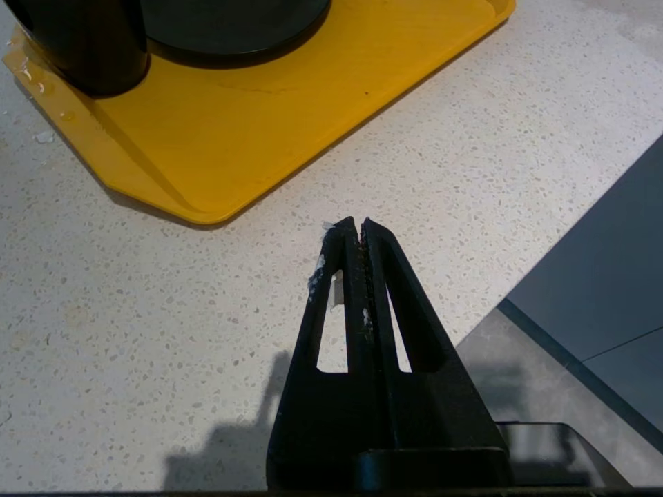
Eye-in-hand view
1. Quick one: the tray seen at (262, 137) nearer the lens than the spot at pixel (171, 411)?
No
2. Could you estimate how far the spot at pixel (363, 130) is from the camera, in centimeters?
38.0 cm from the camera.
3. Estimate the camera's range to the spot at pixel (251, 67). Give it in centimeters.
Looks like 40.4 cm.
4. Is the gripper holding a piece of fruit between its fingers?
No, the gripper is not holding any fruit.
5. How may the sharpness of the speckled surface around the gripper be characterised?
Reasonably sharp, with speckles visible.
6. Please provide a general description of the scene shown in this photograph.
A black gripper with slotted fingers extends over a pale, speckled countertop. Beyond it lies a yellow tray holding a dark cylindrical object and a round black item. Part of the floor and a dark grey surface are visible beyond the edge of the counter.
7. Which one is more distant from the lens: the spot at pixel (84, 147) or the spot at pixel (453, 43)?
That's the spot at pixel (453, 43).
